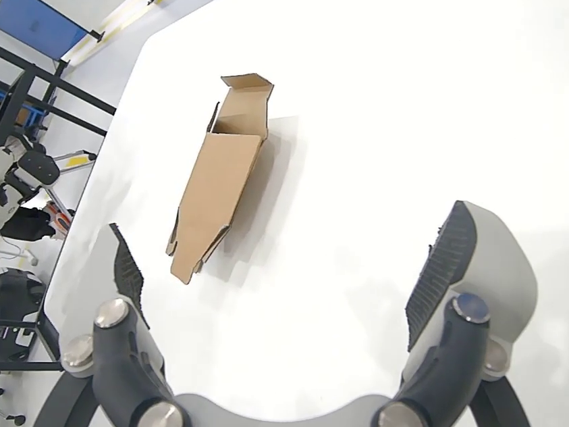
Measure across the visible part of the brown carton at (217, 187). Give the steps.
Actual size ~ 21.2 cm
Edge pixels: (185, 284), (255, 74)
Size in the image = sqrt((255 - 185)**2 + (284 - 74)**2) = 221 px
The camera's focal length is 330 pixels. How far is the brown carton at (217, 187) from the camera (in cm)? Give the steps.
Depth = focal length * actual size / size in the image = 330 * 21.2 / 221 = 31.7 cm
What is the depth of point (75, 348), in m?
0.080
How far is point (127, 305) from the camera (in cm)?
8.5
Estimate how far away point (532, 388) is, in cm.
14.3
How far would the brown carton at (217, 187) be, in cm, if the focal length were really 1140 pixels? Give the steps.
Depth = focal length * actual size / size in the image = 1140 * 21.2 / 221 = 109.4 cm
